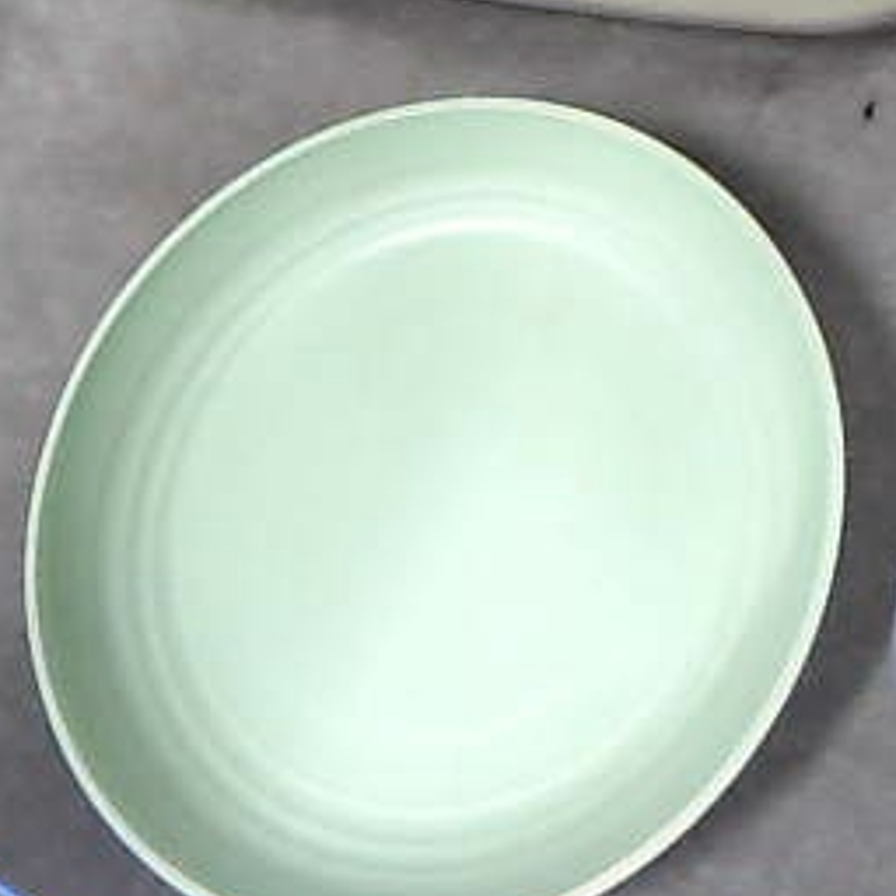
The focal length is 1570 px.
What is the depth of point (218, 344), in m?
0.415
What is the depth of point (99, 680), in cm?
38.4
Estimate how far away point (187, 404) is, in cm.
41.3
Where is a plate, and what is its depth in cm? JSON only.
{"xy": [439, 516], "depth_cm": 37.8}
